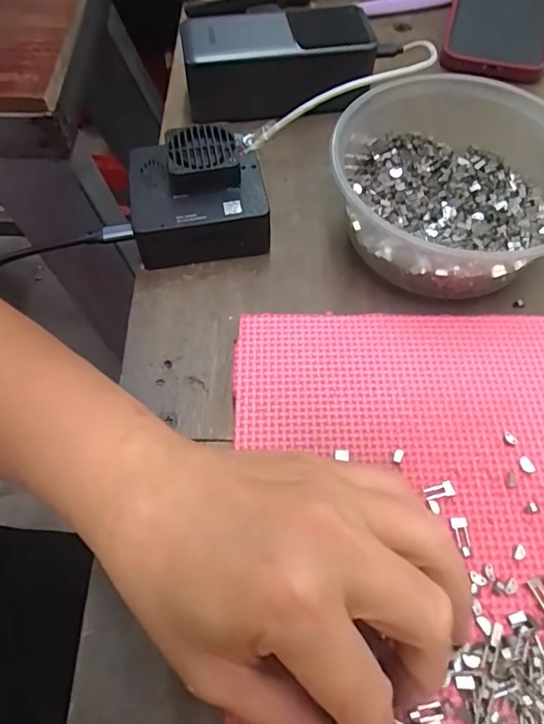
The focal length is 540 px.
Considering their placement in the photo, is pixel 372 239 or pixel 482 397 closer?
pixel 482 397

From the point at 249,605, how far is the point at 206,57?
0.327 meters

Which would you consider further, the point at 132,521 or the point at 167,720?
the point at 167,720

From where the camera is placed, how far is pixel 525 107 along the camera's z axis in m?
0.309

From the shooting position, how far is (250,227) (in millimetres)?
301

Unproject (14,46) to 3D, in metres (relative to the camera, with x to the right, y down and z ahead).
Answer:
(-0.255, -0.313, 0.509)

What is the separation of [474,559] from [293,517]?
100 millimetres

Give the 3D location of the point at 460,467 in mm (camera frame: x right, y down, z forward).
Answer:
(84, 47, 246)

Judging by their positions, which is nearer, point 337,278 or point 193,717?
point 193,717

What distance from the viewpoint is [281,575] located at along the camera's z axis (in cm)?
16.1

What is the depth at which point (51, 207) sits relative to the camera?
1.879ft

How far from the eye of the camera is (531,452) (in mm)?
250

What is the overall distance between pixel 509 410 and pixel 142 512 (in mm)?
176

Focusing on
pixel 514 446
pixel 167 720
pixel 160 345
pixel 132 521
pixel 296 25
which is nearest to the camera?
pixel 132 521

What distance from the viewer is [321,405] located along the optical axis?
26.1cm

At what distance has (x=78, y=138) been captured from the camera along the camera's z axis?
1.824 ft

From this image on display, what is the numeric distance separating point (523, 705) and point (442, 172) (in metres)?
0.273

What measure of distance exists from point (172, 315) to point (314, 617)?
190 millimetres

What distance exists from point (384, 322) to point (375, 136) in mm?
121

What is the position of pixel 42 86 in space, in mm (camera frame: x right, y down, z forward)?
(-204, -245, 460)

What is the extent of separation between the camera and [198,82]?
0.355 meters

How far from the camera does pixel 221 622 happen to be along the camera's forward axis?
16.4cm

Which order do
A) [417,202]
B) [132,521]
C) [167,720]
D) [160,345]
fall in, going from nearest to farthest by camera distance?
[132,521], [167,720], [160,345], [417,202]
